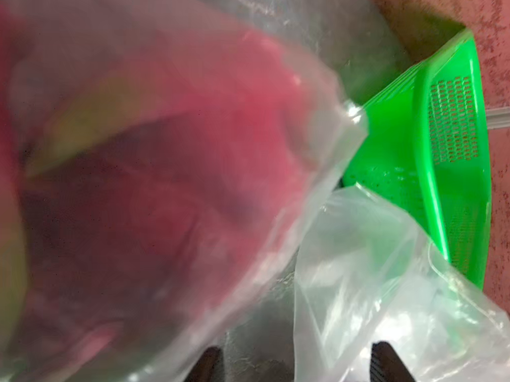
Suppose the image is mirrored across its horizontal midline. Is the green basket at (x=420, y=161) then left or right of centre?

right

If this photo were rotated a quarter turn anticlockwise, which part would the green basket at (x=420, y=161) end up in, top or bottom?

top

